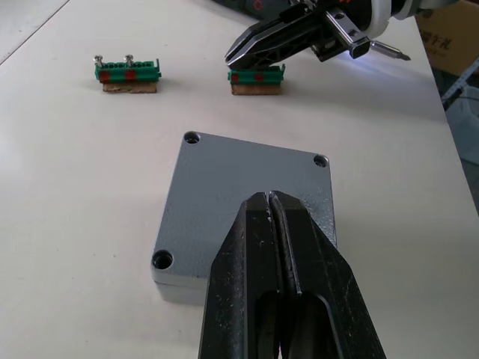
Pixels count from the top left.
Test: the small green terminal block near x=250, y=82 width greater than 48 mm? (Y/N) N
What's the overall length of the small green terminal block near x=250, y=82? Estimated 44 mm.
